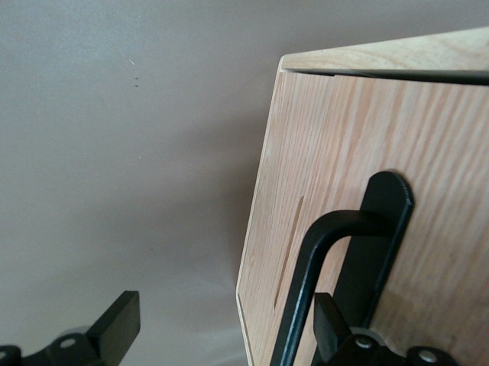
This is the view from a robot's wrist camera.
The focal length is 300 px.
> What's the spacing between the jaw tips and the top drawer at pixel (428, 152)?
116 millimeters.
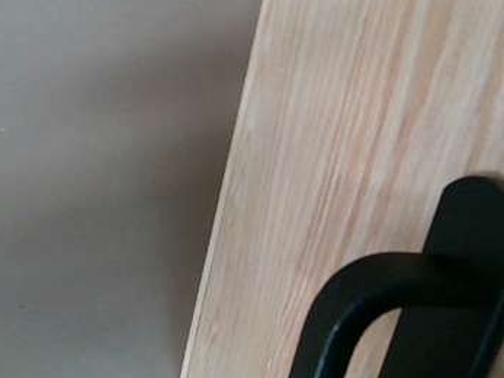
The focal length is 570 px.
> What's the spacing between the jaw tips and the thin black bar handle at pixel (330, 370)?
59 millimeters.
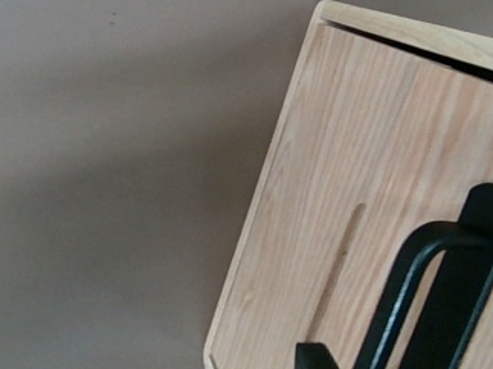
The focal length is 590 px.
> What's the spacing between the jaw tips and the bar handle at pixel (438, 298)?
170 millimeters.
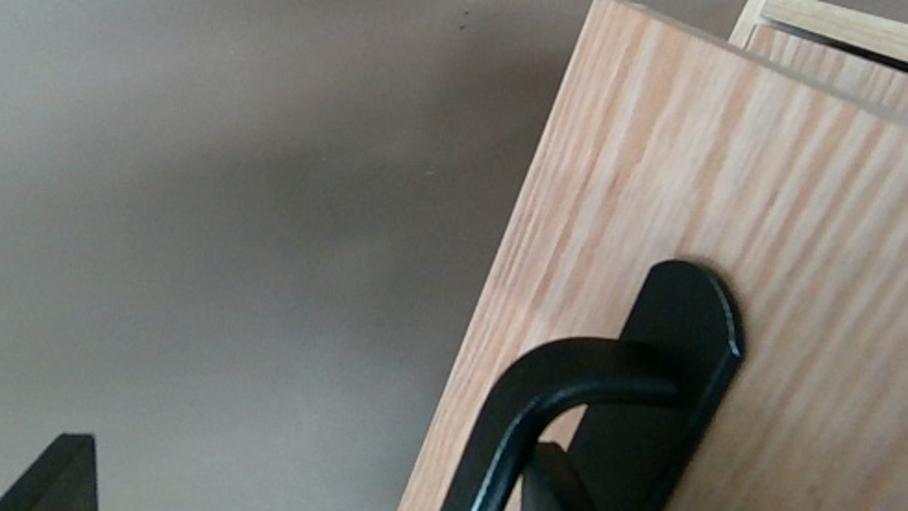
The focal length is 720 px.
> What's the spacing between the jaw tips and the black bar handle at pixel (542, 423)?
55 millimeters.
